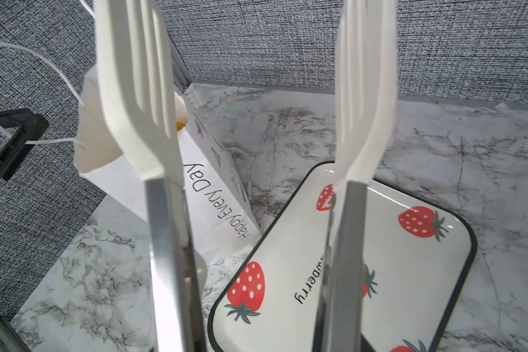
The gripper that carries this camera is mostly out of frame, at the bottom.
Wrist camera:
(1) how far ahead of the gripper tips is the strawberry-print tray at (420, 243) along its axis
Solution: About 24 centimetres.
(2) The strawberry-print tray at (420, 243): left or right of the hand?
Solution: For the strawberry-print tray at (420, 243), it's right.
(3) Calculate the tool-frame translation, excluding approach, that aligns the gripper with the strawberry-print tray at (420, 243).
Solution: It's 23 centimetres to the right and 15 centimetres down.
